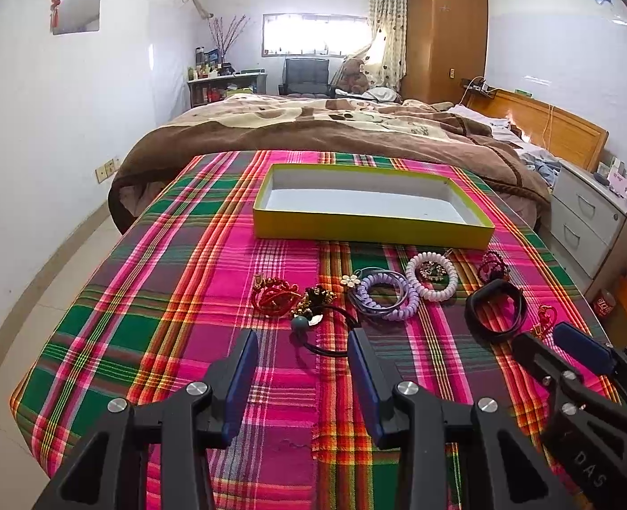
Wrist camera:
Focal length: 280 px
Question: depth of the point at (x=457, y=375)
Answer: Maybe 167 millimetres.

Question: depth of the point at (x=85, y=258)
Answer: Maybe 1038 millimetres.

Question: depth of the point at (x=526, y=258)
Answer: Maybe 288 millimetres.

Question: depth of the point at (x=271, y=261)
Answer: Maybe 260 millimetres.

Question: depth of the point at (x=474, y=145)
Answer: Maybe 989 millimetres.

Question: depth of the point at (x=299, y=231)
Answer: Maybe 282 millimetres.

